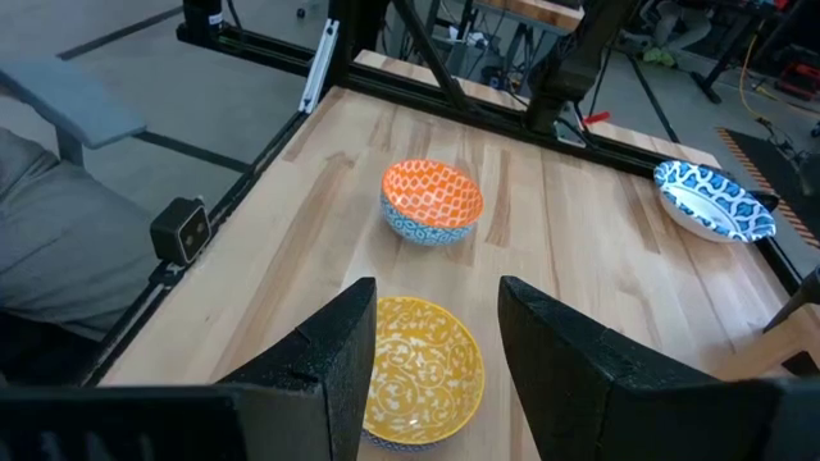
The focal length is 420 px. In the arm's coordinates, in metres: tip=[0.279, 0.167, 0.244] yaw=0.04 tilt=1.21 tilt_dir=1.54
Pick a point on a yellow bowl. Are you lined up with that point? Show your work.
Yellow bowl: pixel (426, 391)
Going straight down, the gripper lands: below the picture
Offset right in the picture ≈ 0.048 m
Offset up in the picture ≈ 0.105 m
Picture right, in the arm's axes = (cos(yaw), sin(yaw)) = (cos(0.04), sin(0.04)) = (0.999, 0.040)
Picture up, in the arm's axes = (-sin(yaw), cos(yaw)) = (-0.040, 0.999)
Move = offset right × picture right + offset up × picture up = 0.048 × (0.999, 0.040) + 0.105 × (-0.040, 0.999) = (0.044, 0.107) m
Target = tip + move = (0.279, 0.167) + (0.044, 0.107) = (0.323, 0.274) m
Distance to move = √(0.044² + 0.107²) = 0.116 m
Lined up (within 0.02 m)? 0.116 ≥ 0.02, so no
